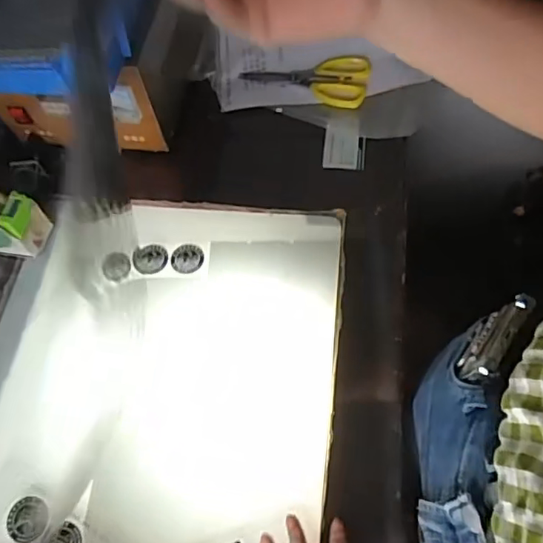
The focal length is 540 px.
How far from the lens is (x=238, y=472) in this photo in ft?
1.869

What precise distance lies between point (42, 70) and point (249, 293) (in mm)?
323

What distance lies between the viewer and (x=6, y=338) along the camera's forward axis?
629 mm

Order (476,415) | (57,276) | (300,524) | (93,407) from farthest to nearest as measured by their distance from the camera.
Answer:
(57,276)
(93,407)
(300,524)
(476,415)

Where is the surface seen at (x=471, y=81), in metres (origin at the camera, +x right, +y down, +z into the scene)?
(0.112, -0.106, 0.307)

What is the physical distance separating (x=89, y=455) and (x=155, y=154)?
404 millimetres

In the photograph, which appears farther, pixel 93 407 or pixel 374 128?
pixel 374 128

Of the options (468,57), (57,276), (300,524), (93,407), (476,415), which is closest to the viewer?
(468,57)

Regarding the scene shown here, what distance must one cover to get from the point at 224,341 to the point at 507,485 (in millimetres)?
389

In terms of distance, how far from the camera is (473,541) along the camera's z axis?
1.182 ft

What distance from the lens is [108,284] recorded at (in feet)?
2.099

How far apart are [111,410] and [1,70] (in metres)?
0.362

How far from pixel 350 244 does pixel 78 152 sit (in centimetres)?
38.8

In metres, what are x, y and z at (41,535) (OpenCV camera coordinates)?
(-0.229, 0.263, 0.533)

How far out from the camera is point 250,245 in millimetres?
669

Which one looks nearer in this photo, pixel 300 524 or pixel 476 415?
pixel 476 415

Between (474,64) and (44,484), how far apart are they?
1.783ft

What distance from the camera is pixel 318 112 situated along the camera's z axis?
0.749 metres

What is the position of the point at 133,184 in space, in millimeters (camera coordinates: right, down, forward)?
(-197, -124, 762)

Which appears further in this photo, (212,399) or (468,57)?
(212,399)

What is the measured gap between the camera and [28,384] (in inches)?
23.63

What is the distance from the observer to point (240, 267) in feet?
2.156

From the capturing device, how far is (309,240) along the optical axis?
669 millimetres
